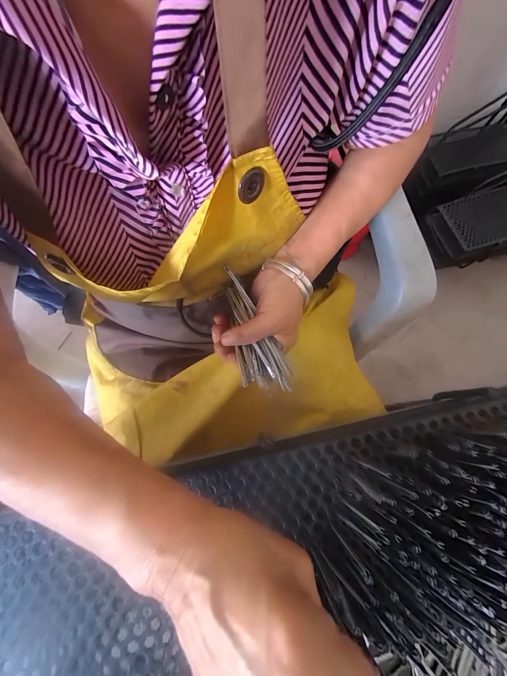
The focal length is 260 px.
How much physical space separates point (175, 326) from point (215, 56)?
234 millimetres

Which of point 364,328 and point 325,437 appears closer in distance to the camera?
point 325,437

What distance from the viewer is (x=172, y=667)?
0.549 feet

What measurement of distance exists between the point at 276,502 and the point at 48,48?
0.282m

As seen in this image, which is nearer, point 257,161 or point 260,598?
point 260,598

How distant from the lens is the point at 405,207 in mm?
317

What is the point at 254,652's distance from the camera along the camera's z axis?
0.309 ft

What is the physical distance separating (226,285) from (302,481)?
0.205 meters

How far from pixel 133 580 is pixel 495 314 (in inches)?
47.57

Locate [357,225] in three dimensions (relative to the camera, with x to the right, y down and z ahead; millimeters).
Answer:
(110, -120, 271)

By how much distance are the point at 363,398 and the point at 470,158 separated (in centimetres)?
83.3

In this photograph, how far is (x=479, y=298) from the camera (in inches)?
36.88

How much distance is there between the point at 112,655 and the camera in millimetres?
166

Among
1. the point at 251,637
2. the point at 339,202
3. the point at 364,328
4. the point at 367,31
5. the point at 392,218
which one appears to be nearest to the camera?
the point at 251,637

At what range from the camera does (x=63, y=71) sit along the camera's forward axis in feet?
0.355

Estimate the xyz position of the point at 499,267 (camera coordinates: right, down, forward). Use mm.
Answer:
(940, -270, 978)

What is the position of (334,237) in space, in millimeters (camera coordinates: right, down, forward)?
(82, -102, 259)

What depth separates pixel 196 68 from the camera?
0.458 feet

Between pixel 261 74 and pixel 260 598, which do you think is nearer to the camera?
pixel 260 598

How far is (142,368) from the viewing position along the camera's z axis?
1.091 ft

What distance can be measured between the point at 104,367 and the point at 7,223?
0.686 feet

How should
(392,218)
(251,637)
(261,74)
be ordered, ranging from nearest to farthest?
(251,637) < (261,74) < (392,218)

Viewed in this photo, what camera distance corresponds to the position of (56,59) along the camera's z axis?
10.5cm
